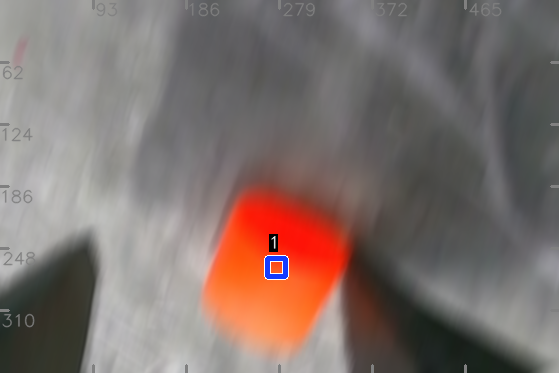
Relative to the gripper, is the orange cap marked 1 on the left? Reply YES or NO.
NO
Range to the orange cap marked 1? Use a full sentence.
The z-distance from the camera to the orange cap marked 1 is 134 mm.
